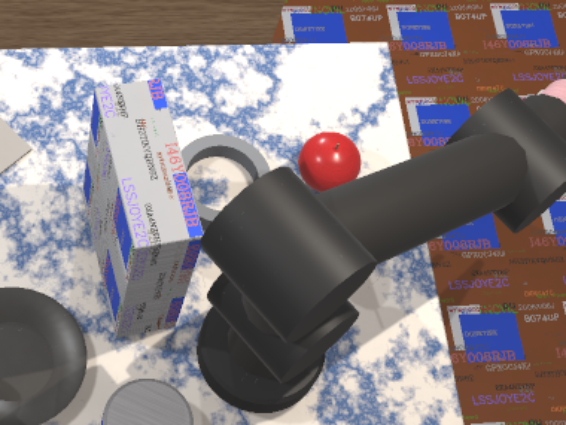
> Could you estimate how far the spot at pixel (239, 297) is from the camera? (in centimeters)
111.0 centimetres.
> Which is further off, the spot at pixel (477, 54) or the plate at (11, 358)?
I'd go with the spot at pixel (477, 54).
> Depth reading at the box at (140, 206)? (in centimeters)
Close to 106.7 centimetres.
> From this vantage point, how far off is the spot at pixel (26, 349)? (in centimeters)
It's about 120.5 centimetres away.
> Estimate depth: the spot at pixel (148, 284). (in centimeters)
About 112.8 centimetres.
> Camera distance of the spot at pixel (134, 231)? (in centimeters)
That's 105.6 centimetres.
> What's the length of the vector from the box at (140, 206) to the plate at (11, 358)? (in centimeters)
I'd say 24.0 centimetres.
